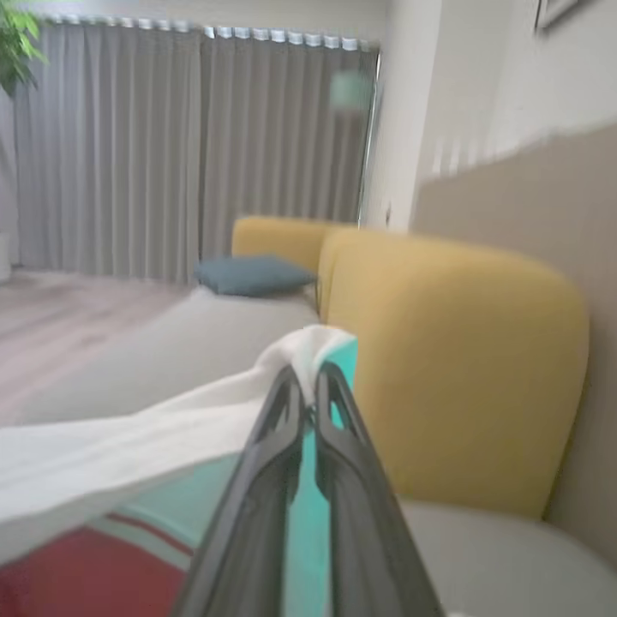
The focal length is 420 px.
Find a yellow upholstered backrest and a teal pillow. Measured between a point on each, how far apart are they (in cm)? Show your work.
Yellow upholstered backrest: pixel (464, 318), depth ≈ 55.5 cm
Teal pillow: pixel (255, 277), depth ≈ 178.6 cm
Difference across the image ≈ 48.3 cm
Depth difference = 178.6 − 55.5 = 123.1 cm
Total distance = √(difference across the image² + depth difference²) = √(48.3² + 123.1²) = 132.2 cm
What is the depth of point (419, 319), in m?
0.569
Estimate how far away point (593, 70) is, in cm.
107.8
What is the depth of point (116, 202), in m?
3.674
